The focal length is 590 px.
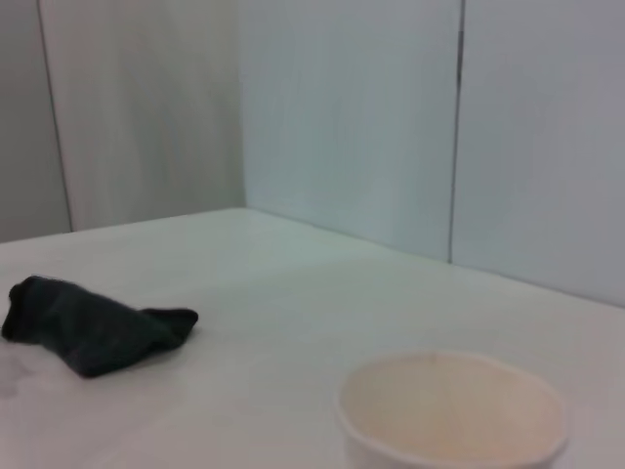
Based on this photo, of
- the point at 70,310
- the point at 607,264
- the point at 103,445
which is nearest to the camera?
the point at 103,445

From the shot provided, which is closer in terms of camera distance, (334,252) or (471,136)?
(471,136)

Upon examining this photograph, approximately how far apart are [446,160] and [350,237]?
173 millimetres

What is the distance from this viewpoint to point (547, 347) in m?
0.41

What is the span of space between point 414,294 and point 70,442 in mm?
296

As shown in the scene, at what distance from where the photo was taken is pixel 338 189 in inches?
27.59

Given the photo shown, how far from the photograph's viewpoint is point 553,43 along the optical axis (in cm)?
46.0

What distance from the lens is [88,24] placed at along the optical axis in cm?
122.1

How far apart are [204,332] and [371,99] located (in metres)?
0.31

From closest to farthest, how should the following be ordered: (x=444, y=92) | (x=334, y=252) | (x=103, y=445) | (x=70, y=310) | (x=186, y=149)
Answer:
(x=103, y=445)
(x=70, y=310)
(x=444, y=92)
(x=334, y=252)
(x=186, y=149)

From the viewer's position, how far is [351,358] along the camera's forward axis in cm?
40.5

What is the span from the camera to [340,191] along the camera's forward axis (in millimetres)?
700

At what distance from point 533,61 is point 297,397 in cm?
32.2

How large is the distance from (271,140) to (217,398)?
48.9 centimetres

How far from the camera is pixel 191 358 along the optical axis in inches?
16.06

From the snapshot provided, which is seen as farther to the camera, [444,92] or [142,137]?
[142,137]

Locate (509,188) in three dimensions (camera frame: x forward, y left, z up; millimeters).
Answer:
(515, -165, 42)

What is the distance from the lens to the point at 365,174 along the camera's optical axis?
655 millimetres

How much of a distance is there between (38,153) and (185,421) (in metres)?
1.34

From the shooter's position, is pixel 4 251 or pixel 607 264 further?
pixel 4 251

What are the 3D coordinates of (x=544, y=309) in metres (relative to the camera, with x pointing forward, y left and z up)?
(0.469, -0.177, -0.057)

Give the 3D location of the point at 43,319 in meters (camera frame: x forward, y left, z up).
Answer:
(0.392, 0.181, -0.054)

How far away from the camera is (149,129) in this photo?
1.14m
